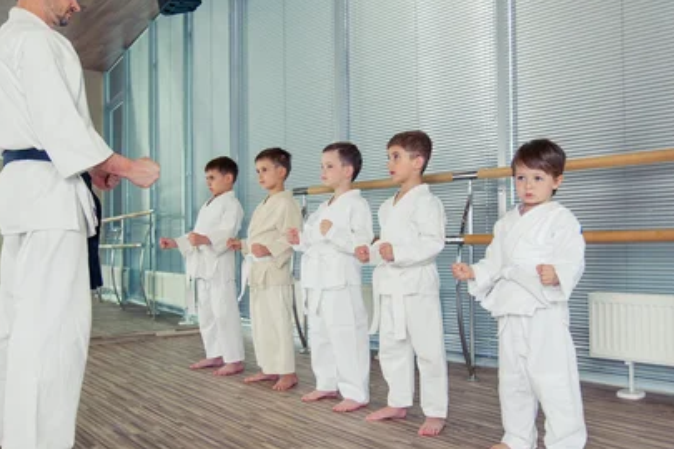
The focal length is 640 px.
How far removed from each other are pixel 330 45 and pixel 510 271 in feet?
9.48

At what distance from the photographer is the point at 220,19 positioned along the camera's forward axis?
5.26 meters

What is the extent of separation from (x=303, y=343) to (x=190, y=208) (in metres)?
1.62

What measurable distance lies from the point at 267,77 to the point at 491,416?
3412 mm

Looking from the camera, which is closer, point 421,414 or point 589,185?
point 421,414

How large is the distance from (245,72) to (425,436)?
3781 mm

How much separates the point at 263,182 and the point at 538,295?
69.8 inches

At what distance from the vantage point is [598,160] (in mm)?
2621

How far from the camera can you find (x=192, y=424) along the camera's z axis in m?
2.47

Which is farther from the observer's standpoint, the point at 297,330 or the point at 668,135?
the point at 297,330

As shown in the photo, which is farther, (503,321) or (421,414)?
(421,414)

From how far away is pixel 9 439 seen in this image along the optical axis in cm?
187

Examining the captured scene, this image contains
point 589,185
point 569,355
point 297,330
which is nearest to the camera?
point 569,355

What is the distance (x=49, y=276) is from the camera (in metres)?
1.93

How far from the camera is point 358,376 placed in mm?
2695

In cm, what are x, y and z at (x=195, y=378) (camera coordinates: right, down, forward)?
(-74, 81, 339)

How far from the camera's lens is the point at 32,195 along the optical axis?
6.37ft

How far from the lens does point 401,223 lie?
249 centimetres

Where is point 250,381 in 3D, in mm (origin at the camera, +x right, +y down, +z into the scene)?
(-437, 797, 3254)

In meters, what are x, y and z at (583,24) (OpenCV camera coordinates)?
(1.20, -0.97, 3.11)

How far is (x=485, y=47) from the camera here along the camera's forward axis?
11.6ft

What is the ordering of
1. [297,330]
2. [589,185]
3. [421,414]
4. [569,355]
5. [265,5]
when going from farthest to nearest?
[265,5], [297,330], [589,185], [421,414], [569,355]

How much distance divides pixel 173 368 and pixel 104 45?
2238mm
